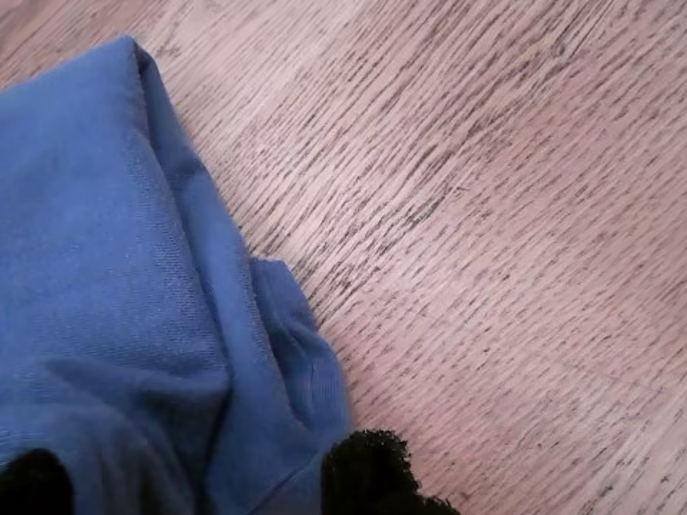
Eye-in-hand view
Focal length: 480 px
Judging by eye, the spot at pixel (344, 213) is 0.15 meters from the camera.
Judging by eye, the spot at pixel (484, 163) is 0.15 meters from the camera.
Judging by eye, the spot at pixel (468, 140) is 0.15 meters from the camera.
Judging by eye, the spot at pixel (593, 49) is 0.16 meters from the camera.
